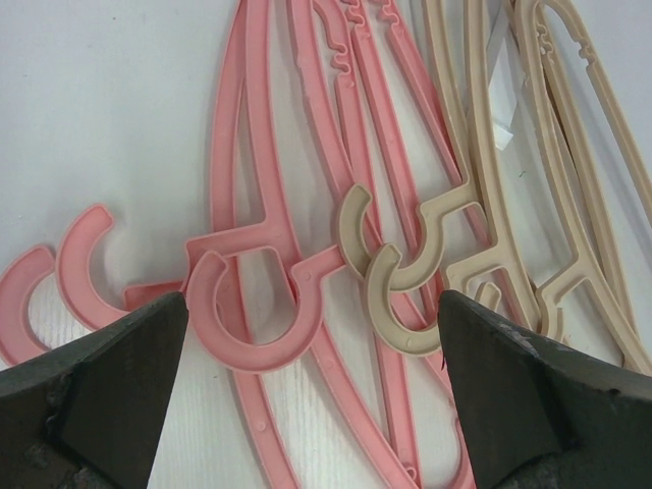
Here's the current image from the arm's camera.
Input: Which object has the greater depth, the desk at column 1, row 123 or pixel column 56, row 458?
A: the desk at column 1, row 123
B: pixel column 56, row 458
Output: A: the desk at column 1, row 123
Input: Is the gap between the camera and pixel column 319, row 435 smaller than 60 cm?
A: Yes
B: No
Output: A: Yes
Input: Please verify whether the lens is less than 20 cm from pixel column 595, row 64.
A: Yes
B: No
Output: B: No
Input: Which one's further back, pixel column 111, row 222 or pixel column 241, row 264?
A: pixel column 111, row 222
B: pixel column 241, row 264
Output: B: pixel column 241, row 264
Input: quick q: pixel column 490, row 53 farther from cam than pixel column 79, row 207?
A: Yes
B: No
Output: A: Yes
